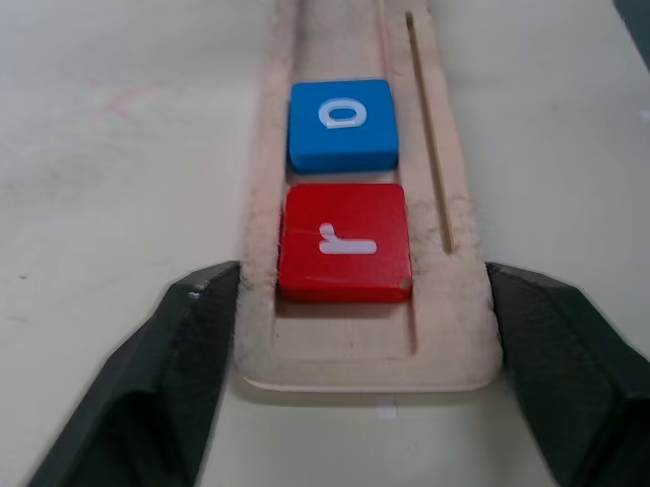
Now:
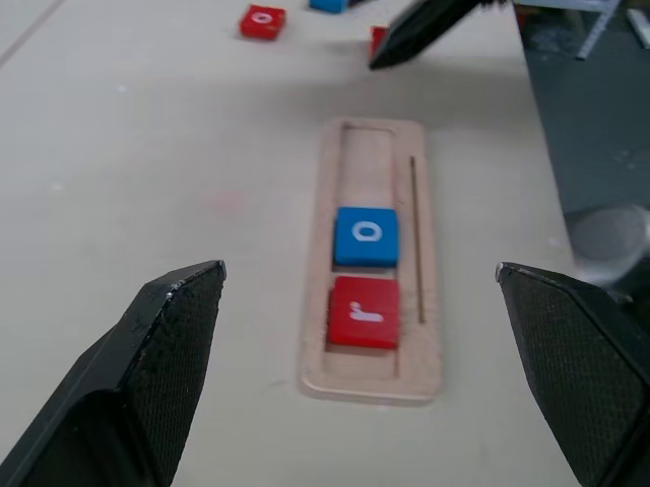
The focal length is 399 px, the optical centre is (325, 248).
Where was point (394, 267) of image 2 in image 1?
[393, 167]
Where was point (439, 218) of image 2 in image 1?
[459, 93]
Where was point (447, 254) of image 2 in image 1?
[479, 142]
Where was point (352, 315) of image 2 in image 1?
[324, 246]
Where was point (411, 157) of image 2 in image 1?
[408, 14]
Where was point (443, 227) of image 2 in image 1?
[467, 105]
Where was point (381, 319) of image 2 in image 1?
[376, 248]
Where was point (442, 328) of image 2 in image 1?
[486, 259]
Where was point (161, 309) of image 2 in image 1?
on the gripper
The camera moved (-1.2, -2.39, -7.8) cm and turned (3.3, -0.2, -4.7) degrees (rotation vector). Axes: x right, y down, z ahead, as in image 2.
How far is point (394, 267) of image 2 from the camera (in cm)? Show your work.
Same point in image 1: (393, 167)
Lens distortion: small
Corrected for the turn = (393, 167) rotated by (-3.3, 0.2, 4.7) degrees = (399, 196)
Shift in y = 196 - 267 = -71 px
Pixels from centre = 196 - 248 = -52 px
Depth = (focal length * move down - pixels from centre * move ahead) / shift = (399 * (-2.39) - (-52) * (-7.8)) / (-71) = (-953.61 - 405.6) / (-71) = -1359.21 / (-71) = 19.1 cm
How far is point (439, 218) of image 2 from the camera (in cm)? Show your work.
Same point in image 1: (459, 93)
Lens distortion: small
Corrected for the turn = (459, 93) rotated by (-3.3, 0.2, 4.7) degrees = (469, 130)
Shift in y = 130 - 218 = -88 px
Pixels from centre = 130 - 248 = -118 px
Depth = (focal length * move down - pixels from centre * move ahead) / shift = (399 * (-2.39) - (-118) * (-7.8)) / (-88) = (-953.61 - 920.4) / (-88) = -1874.01 / (-88) = 21.3 cm
